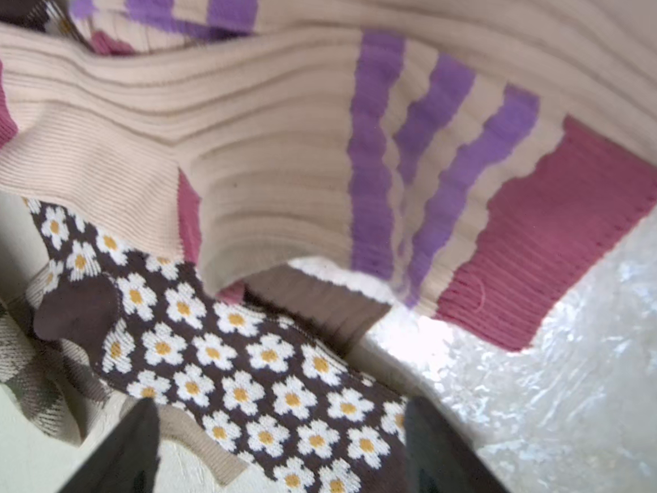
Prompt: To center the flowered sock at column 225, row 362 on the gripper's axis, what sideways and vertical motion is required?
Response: left: 2.7 cm / down: 5.1 cm

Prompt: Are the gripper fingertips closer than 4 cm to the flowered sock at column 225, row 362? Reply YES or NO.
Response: NO

